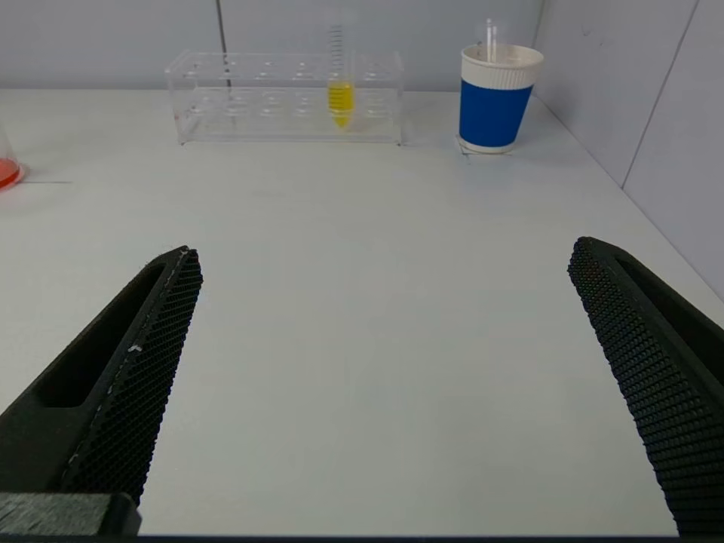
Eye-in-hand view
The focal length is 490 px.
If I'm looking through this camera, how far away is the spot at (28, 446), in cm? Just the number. 6.7
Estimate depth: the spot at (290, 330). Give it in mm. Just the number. 300
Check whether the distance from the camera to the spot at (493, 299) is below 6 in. No
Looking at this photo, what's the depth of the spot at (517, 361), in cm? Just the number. 28.7
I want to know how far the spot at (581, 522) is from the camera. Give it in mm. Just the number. 213
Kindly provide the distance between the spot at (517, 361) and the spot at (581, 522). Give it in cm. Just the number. 9.3
